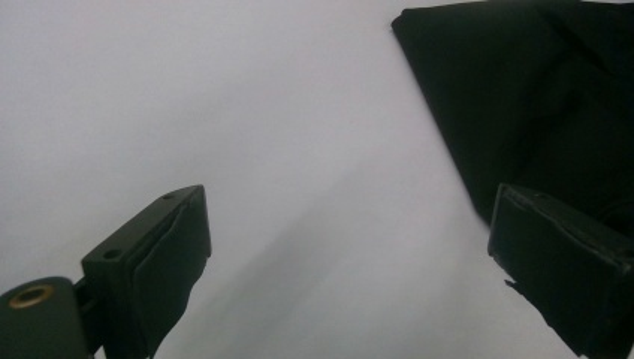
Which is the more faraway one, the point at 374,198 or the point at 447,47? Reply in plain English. The point at 447,47 is the more distant one.
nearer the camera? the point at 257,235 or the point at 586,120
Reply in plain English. It's the point at 257,235.
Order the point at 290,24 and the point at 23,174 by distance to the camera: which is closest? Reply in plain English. Closer: the point at 23,174
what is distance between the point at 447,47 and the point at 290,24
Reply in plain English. ~108 mm
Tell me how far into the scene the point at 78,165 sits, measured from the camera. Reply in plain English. Roughly 155 mm.
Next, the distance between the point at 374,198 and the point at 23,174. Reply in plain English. Approximately 168 mm.
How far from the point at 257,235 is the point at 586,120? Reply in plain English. Roughly 211 mm.
